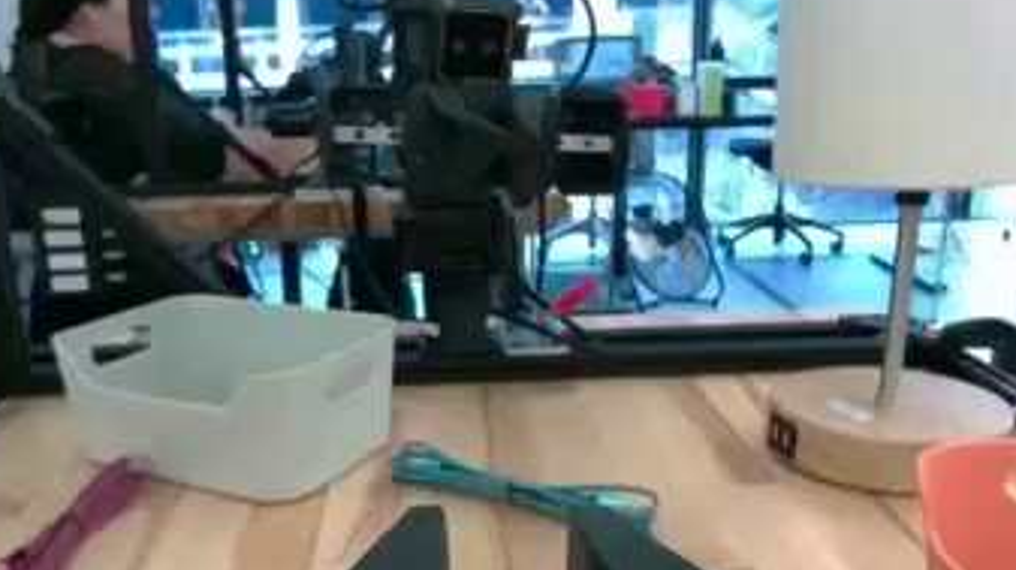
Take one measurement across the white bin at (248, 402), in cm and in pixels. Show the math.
Actual span ~ 20.7 cm
Edge pixels: (63, 378), (386, 415)
Apparent span = sqrt((386 - 63)**2 + (415 - 378)**2) = 325 px
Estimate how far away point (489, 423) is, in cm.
68.5
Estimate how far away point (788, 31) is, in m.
0.54
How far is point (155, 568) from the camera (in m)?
0.50
